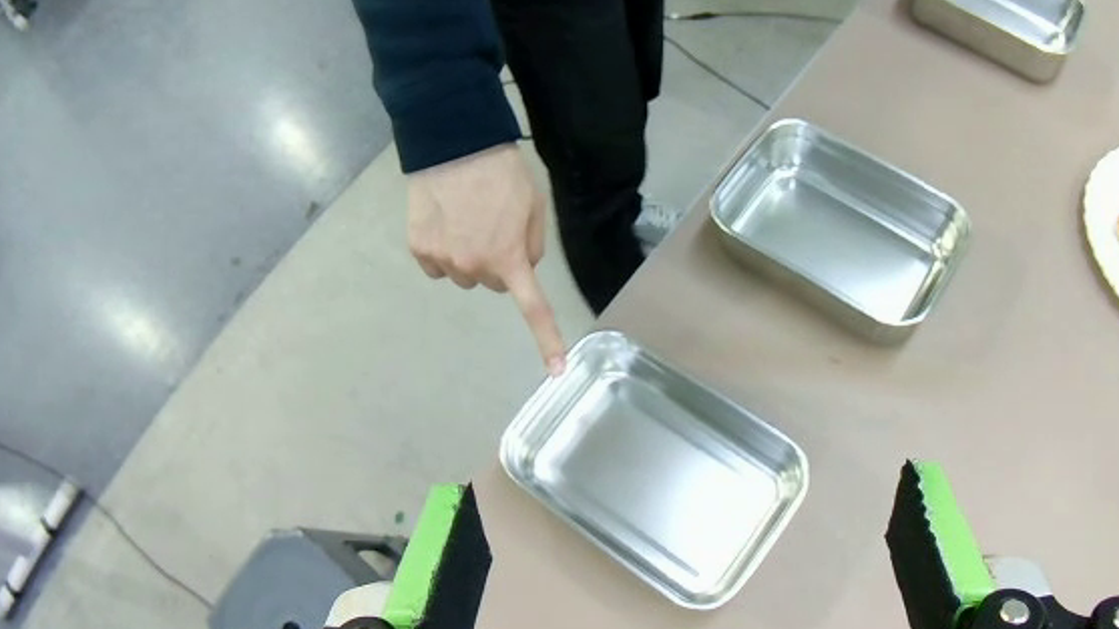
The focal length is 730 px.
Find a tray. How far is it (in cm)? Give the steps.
Pixel: (655, 465)
Edge pixels: (599, 544), (708, 389)
Size in pixels = √((708 − 599)² + (544 − 389)²) = 189 px
Actual size ≈ 12.9 cm
Distance = focal length × actual size / size in pixels = 730 × 12.9 / 189 = 49.8 cm
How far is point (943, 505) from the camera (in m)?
0.116
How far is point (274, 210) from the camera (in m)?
1.809
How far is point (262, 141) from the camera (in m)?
1.929
